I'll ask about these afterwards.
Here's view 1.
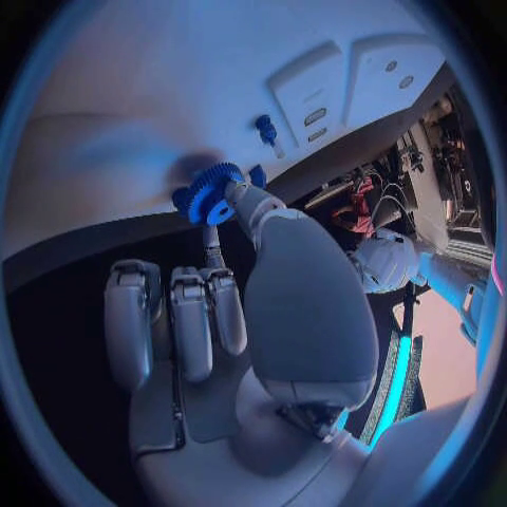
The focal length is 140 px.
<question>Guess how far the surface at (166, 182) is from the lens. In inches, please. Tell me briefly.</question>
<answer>That's 4.6 inches.</answer>
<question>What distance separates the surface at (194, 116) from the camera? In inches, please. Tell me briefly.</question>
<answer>It's roughly 2.8 inches from the lens.</answer>
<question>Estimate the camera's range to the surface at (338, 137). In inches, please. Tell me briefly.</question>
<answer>That's 6.6 inches.</answer>
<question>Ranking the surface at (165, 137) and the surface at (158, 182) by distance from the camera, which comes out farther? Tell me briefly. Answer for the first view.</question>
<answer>the surface at (158, 182)</answer>
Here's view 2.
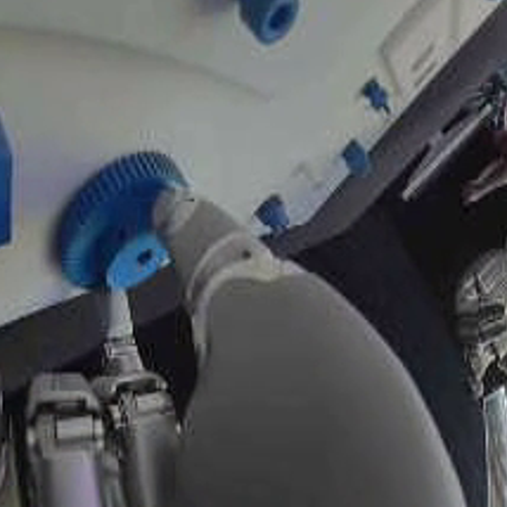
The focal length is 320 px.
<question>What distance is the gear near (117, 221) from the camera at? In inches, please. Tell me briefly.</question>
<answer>Close to 4.6 inches.</answer>
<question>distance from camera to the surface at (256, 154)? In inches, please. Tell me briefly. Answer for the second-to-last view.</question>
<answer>Maybe 5.8 inches.</answer>
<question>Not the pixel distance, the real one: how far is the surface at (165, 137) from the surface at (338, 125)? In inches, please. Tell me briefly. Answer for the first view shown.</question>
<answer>7.3 inches or so.</answer>
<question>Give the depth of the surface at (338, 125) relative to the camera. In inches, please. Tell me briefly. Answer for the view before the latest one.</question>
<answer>About 5.1 inches.</answer>
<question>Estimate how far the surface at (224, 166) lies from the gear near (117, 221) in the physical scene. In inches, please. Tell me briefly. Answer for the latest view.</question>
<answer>Close to 2.8 inches.</answer>
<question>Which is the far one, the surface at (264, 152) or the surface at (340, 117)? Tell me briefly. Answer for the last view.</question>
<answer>The surface at (340, 117) is more distant.</answer>
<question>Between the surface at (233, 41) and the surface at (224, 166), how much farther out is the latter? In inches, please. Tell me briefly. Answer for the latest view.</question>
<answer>My estimate is 3.1 inches.</answer>
